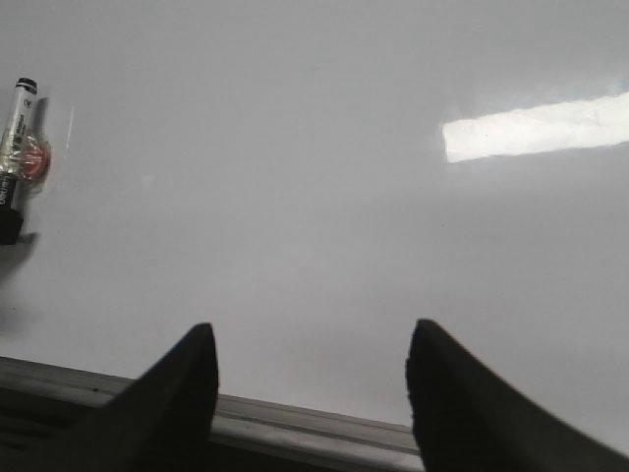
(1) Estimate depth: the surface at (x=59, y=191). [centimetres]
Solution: 37.4cm.
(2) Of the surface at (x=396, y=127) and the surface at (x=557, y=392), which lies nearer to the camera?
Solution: The surface at (x=557, y=392).
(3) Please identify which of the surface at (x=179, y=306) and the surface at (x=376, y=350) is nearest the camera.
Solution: The surface at (x=376, y=350).
